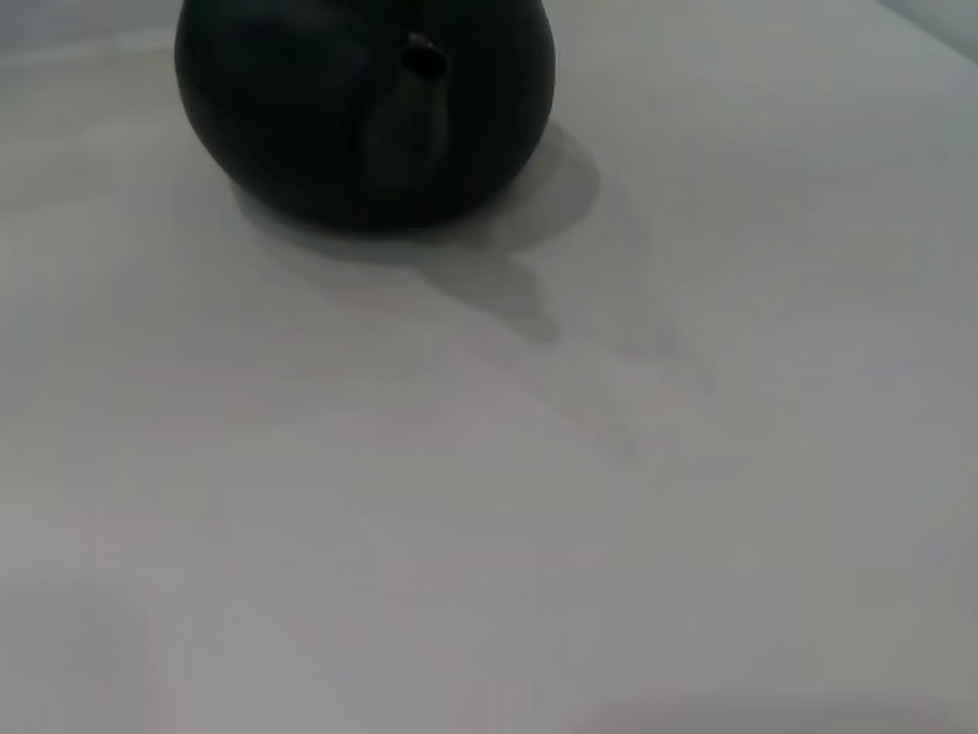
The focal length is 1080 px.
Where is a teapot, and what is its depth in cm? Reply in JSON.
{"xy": [366, 107], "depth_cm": 33.2}
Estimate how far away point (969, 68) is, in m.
0.524
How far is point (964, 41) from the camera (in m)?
0.532
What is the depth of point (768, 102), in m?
0.488
